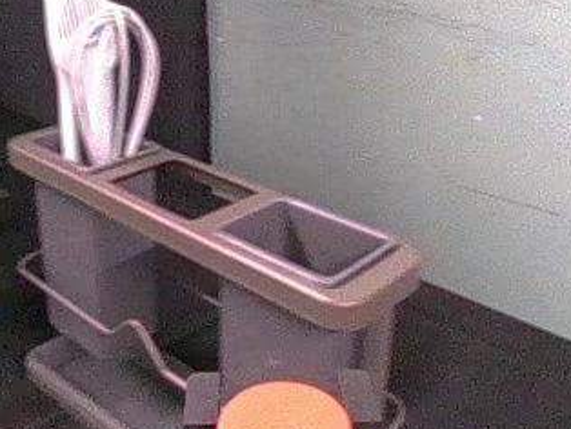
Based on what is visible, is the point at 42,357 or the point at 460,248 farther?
the point at 460,248

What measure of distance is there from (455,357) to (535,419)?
0.219ft

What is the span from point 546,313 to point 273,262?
0.67m

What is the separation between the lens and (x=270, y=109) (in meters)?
1.03

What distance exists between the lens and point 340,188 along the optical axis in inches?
39.31

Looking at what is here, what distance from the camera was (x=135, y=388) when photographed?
0.45 m

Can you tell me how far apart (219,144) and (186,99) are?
0.10 meters

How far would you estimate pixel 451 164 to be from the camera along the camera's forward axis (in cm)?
87.9

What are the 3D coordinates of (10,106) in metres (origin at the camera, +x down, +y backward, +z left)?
(-0.150, -0.966, 0.385)

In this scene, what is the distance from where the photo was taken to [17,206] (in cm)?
67.6

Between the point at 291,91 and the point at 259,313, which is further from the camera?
the point at 291,91

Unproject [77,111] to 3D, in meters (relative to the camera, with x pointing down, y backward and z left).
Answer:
(-0.058, -0.394, 0.118)

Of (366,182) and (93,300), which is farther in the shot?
(366,182)

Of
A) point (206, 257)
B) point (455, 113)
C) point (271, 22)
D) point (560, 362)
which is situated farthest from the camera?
point (271, 22)

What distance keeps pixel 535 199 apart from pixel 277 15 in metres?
0.41

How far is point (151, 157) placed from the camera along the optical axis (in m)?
0.38

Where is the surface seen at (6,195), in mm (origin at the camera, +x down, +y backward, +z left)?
(-13, -480, 192)

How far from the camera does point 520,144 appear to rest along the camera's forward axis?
0.82m

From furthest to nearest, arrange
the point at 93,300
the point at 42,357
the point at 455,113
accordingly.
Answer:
the point at 455,113
the point at 42,357
the point at 93,300

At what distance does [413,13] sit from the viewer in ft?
2.75

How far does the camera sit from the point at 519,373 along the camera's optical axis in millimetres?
499

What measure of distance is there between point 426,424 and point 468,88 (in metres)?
0.48

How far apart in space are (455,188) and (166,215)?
62.3 centimetres
